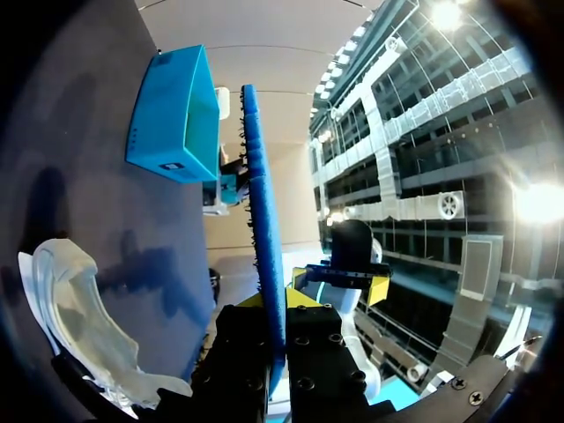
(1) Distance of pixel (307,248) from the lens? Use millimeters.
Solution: Approximately 2380 mm.
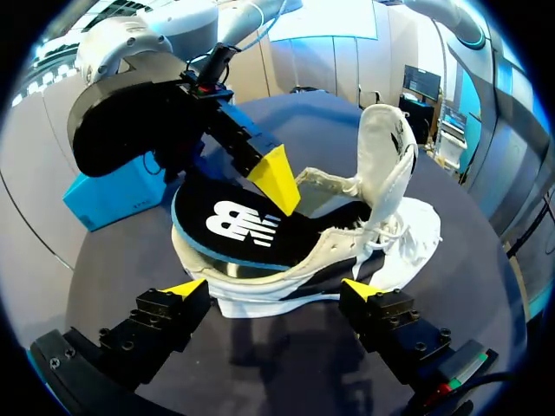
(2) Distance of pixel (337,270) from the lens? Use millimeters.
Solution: Approximately 120 mm.
